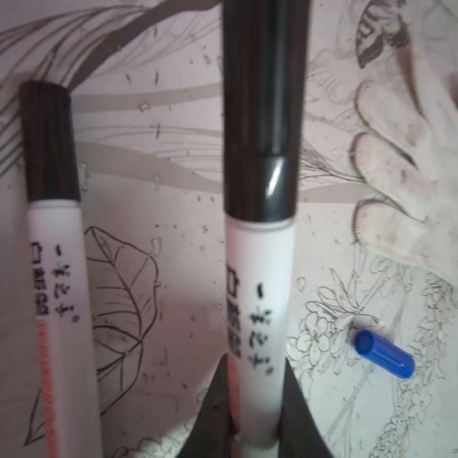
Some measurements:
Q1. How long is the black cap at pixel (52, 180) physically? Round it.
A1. about 3cm

